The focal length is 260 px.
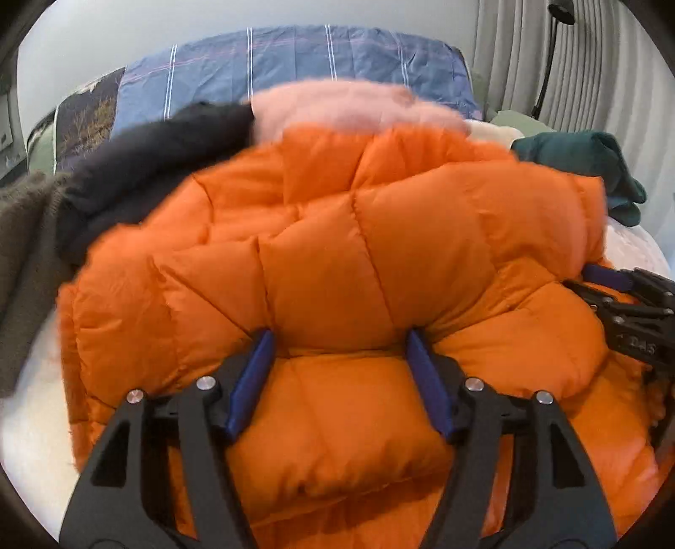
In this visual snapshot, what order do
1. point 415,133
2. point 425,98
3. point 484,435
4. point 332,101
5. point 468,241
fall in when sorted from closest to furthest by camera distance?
point 484,435
point 468,241
point 415,133
point 332,101
point 425,98

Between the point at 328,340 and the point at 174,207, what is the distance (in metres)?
0.119

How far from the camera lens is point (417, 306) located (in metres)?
0.107

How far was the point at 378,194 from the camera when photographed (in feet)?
0.361

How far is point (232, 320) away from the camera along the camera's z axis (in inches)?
3.95

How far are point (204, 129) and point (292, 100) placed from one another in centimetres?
9.0

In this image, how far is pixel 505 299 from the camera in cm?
10.4

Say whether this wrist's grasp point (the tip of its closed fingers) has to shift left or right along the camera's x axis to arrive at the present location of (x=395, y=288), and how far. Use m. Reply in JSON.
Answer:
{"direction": "right", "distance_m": 0.024}

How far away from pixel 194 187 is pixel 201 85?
862 mm

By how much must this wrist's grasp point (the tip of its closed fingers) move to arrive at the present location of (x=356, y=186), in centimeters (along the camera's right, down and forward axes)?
(1.1, -8.6, 1.1)

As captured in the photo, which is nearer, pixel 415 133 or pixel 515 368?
pixel 515 368

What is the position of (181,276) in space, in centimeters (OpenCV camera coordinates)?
(-6.6, 0.0, 9.6)

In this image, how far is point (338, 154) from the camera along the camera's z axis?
0.143m

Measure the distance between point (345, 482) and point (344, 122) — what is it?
8.61 inches

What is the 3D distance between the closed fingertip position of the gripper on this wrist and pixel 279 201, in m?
0.084

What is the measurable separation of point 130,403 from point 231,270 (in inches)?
2.61

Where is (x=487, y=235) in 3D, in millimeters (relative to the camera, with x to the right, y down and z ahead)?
(70, -20, 109)

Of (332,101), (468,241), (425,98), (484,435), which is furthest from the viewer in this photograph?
(425,98)

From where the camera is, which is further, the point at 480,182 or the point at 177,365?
the point at 480,182

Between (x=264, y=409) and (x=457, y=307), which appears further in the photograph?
(x=457, y=307)

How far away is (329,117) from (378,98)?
81mm

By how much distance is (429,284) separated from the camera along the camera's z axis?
0.106 metres

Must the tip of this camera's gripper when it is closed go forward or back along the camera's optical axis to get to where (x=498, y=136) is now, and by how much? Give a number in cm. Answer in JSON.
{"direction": "forward", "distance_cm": 44.1}

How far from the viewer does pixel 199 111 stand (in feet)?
0.656

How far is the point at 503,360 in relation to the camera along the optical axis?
0.276ft

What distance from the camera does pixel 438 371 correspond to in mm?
80

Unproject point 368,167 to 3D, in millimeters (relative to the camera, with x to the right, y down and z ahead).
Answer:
(18, -63, 142)
